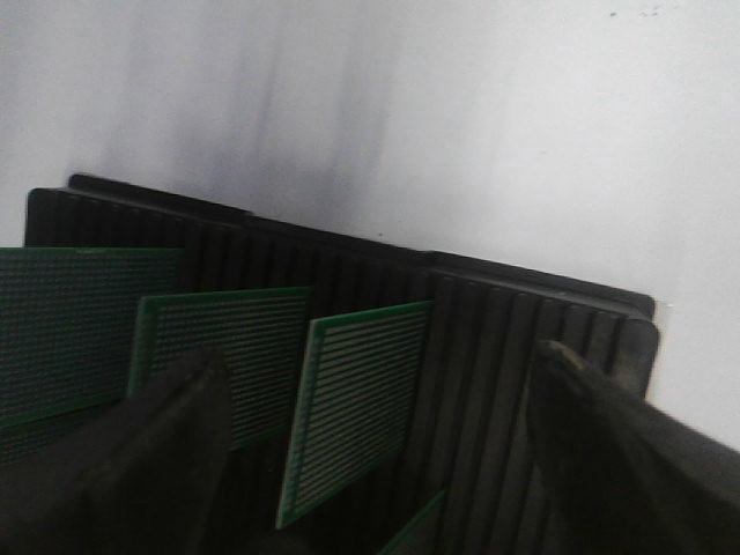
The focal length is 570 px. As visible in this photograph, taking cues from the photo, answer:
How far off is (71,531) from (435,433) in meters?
0.173

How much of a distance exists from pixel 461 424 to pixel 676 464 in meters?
0.156

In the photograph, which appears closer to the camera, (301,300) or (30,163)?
(301,300)

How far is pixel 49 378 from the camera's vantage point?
19.1cm

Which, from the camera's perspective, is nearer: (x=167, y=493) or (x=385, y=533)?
(x=167, y=493)

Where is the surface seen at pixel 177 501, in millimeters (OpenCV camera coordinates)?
(-30, 39, 89)

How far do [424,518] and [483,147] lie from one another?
0.154 m

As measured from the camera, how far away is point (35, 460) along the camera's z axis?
7.2 centimetres

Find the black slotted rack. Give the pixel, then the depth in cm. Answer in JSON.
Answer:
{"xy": [486, 335], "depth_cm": 21.7}

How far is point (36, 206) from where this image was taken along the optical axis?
251 millimetres

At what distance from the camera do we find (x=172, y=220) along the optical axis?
0.240m

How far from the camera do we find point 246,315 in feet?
0.646

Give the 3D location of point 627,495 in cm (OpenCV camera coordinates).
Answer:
(3.5, 3.3, 7.8)

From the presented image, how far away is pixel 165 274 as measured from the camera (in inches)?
8.91

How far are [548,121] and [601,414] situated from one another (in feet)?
0.615

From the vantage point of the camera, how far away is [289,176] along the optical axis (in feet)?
0.878

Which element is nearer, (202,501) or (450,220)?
(202,501)

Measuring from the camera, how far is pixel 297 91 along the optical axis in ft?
0.881
